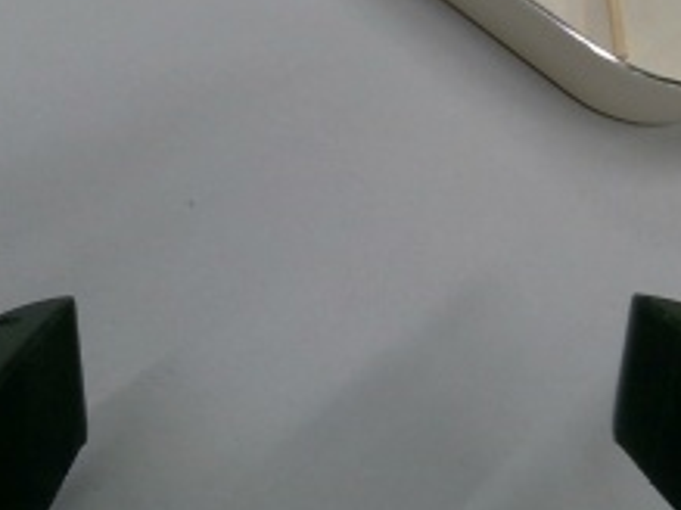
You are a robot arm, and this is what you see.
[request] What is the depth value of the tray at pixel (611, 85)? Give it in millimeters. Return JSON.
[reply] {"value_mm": 157}
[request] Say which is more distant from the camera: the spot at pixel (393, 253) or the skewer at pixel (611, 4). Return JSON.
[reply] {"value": "skewer at pixel (611, 4)"}
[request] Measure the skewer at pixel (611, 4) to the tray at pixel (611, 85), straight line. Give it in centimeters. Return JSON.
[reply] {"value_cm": 4.6}
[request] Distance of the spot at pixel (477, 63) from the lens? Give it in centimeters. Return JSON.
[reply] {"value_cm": 17.3}
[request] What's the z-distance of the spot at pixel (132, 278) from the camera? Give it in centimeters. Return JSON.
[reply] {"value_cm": 12.5}
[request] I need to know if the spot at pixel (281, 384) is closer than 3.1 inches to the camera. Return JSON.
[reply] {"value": false}
